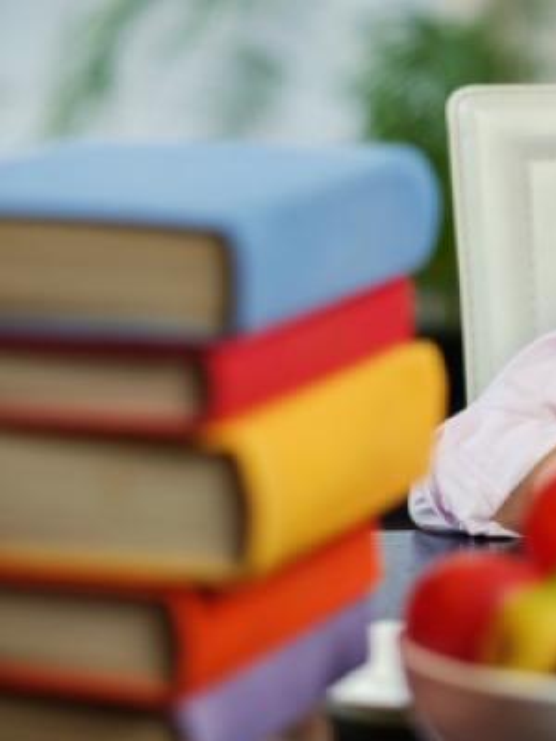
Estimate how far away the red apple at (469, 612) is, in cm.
112.7
